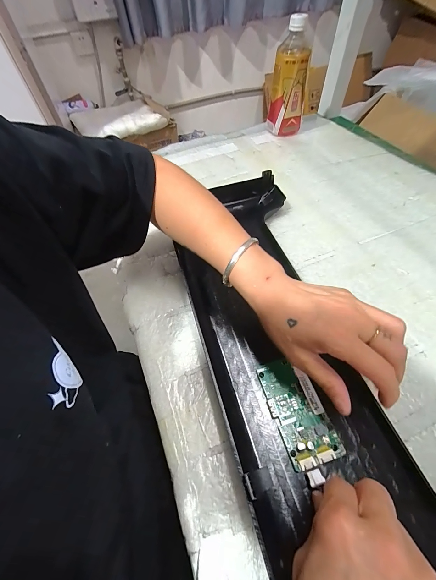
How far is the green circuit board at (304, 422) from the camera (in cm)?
24.7
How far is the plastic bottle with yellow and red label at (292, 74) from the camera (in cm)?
52.4
